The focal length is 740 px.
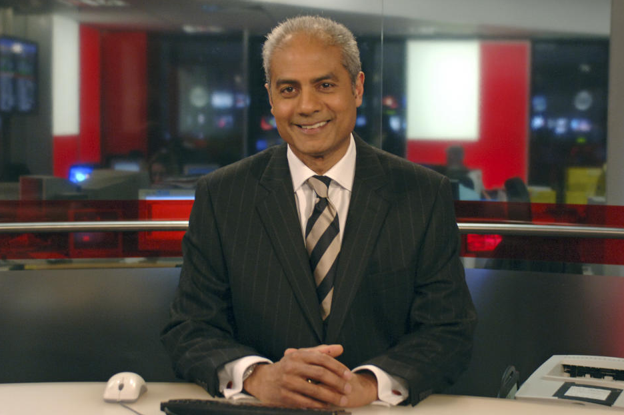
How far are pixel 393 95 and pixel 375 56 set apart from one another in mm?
244

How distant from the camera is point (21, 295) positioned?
297 centimetres

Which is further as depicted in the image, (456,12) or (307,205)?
(456,12)

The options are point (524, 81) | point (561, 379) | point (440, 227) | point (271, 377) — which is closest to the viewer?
point (271, 377)

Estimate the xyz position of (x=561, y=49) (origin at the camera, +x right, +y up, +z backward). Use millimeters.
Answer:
(1303, 828, -3852)

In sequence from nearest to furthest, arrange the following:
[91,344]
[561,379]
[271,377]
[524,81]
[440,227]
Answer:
[271,377] < [440,227] < [561,379] < [91,344] < [524,81]

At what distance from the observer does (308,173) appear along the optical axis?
1.62 m

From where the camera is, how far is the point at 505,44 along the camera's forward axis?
395 centimetres

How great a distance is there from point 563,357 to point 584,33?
90.1 inches

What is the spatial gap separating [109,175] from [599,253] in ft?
8.10

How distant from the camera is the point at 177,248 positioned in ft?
10.9

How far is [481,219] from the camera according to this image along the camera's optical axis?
10.9 feet

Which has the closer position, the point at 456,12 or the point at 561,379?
the point at 561,379

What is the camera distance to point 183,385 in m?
1.40

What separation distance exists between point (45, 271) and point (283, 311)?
1795 mm

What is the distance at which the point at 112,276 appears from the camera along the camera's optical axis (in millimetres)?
3071

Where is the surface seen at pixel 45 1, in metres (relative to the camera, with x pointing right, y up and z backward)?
(-1.51, 1.16, -4.21)

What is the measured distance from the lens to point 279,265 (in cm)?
155

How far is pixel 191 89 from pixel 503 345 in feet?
7.68

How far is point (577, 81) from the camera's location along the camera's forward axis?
12.3ft

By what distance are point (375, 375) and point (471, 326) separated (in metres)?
0.29

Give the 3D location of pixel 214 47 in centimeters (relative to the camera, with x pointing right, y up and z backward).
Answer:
(-57, 93, -432)
